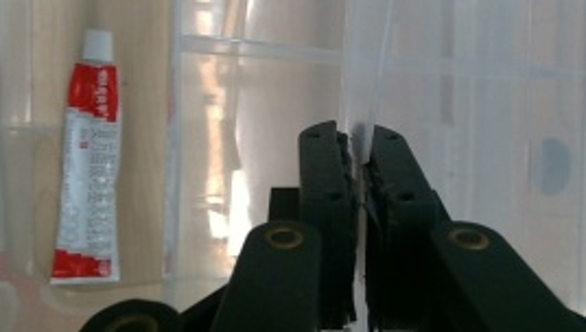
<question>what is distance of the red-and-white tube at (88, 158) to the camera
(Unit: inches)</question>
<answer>9.6 in</answer>
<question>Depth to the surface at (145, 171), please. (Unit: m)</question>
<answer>0.263 m</answer>
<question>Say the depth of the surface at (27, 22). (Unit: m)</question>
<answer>0.239 m</answer>
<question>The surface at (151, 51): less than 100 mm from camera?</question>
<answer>No</answer>
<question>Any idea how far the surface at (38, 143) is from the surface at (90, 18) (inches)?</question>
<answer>2.8 in</answer>
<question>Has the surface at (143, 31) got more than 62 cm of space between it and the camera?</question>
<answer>No</answer>
